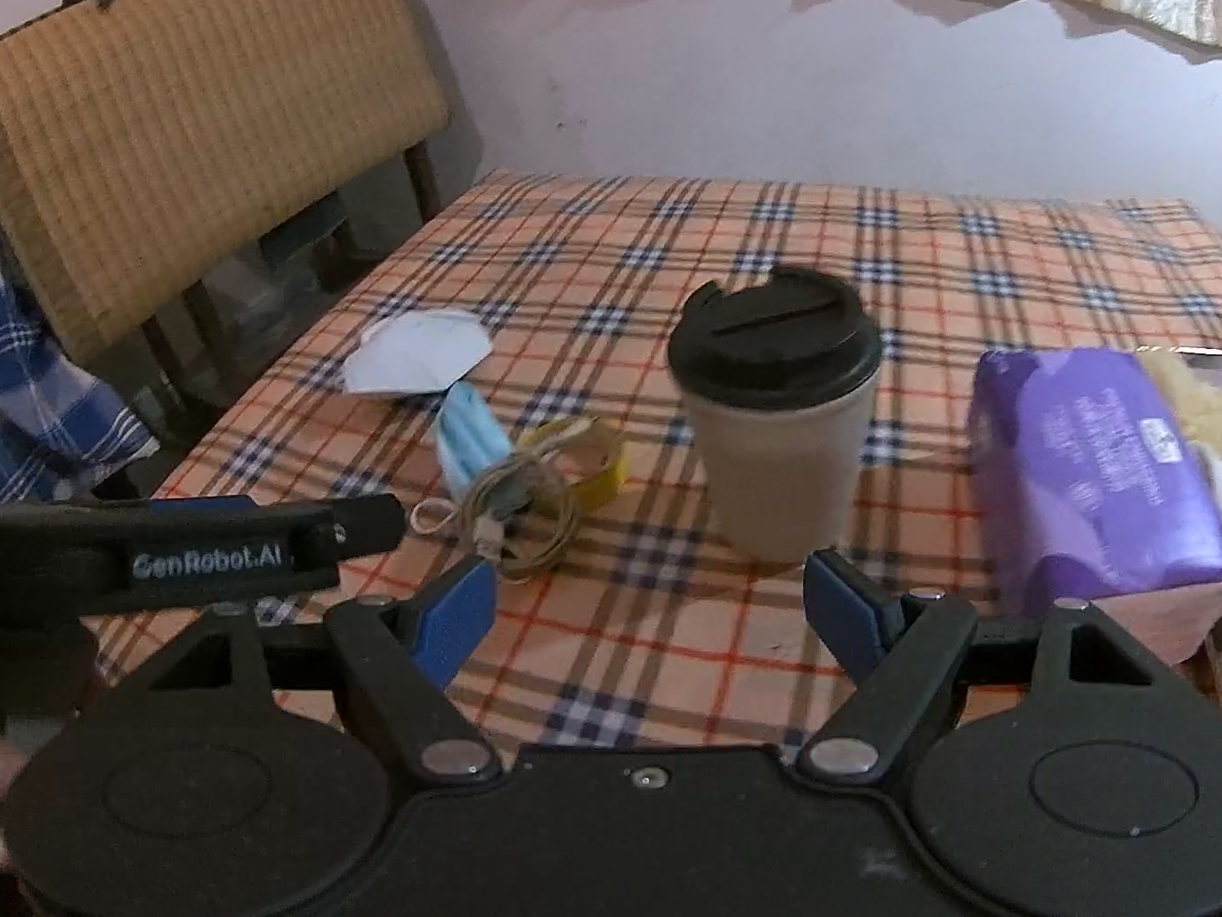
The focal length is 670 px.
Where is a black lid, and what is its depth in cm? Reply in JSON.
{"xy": [790, 341], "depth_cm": 23.6}
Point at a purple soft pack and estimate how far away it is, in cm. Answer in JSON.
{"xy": [1092, 494], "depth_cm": 21.7}
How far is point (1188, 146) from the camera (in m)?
0.76
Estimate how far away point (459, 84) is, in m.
1.16
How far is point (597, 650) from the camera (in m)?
0.28
